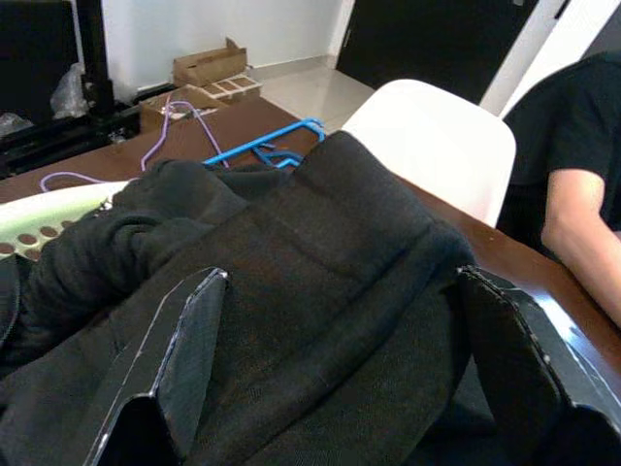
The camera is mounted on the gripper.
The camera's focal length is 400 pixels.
between the spot at column 135, row 103 and the spot at column 188, row 294 which is further from camera
The spot at column 135, row 103, I'd say.
Is the spot at column 324, row 357 or is the spot at column 36, row 150 the farther one from the camera?
The spot at column 36, row 150 is deeper.
Which is farther out, the spot at column 243, row 285 or the spot at column 550, row 267?
The spot at column 550, row 267 lies farther out.
In this image, is the spot at column 231, row 397 over 0.2 m away from the camera? Write 1 for yes and 0 for no.
0
How far is it from the spot at column 188, row 294 over to the spot at column 36, row 150?
Somewhere around 1.082 m.
So how far is the spot at column 324, row 357 from the spot at column 550, row 267?
That's roughly 0.586 m.
